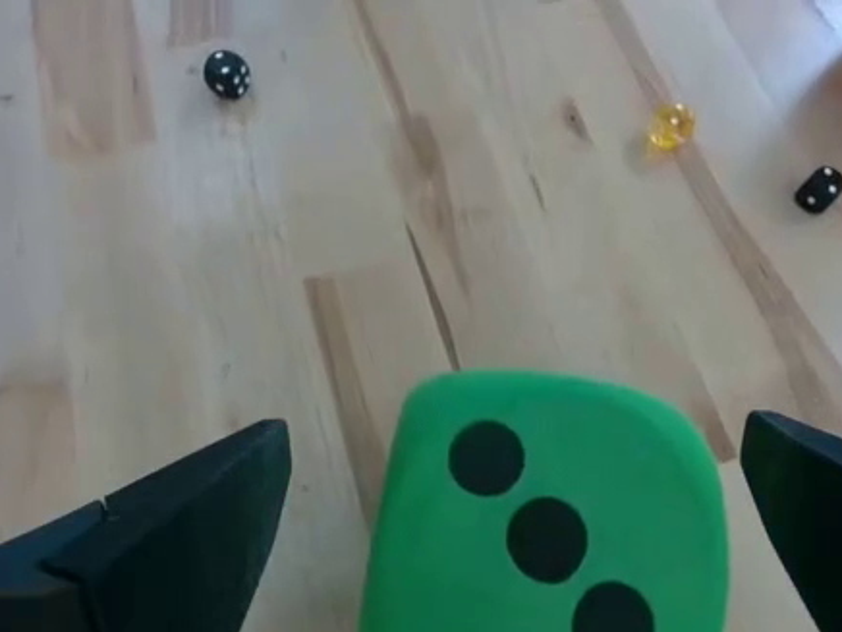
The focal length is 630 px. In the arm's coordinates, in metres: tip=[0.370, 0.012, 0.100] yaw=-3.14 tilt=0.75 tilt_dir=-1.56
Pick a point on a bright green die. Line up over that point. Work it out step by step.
Bright green die: at (545, 590)
Where the gripper would land: (520, 484)
Gap right in the image ≈ 0.005 m
Gap up in the image ≈ -0.022 m
Image right, in the arm's axes = (cos(yaw), sin(yaw)) = (cos(-3.14), sin(-3.14)) = (-1.000, -0.002)
Image up, in the arm's axes = (-sin(yaw), cos(yaw)) = (0.002, -1.000)
Move = gap right · image right + gap up · image up = 0.005 · (-1.000, -0.002) + (-0.022) · (0.002, -1.000) = (-0.005, 0.022) m
Target = tip + move = (0.370, 0.012) + (-0.005, 0.022) = (0.365, 0.034) m
Length of the move = √((-0.005)² + 0.022²) = 0.023 m
Already lined up (within 0.02 m)? 0.023 ≥ 0.02, so no
